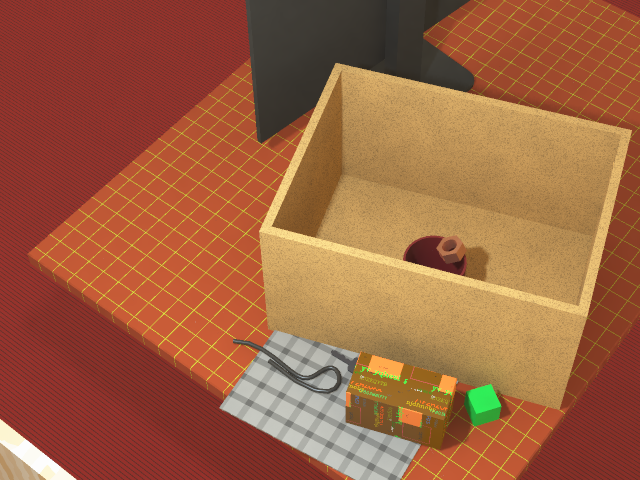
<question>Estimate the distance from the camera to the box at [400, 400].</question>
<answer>4.8 ft</answer>
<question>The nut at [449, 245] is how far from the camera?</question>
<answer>5.3 ft</answer>
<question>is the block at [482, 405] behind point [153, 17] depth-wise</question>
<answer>no</answer>
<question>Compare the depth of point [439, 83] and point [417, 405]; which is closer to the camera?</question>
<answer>point [417, 405]</answer>
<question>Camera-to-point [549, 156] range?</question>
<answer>5.3 ft</answer>
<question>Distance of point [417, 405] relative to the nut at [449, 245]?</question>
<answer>0.8 ft</answer>
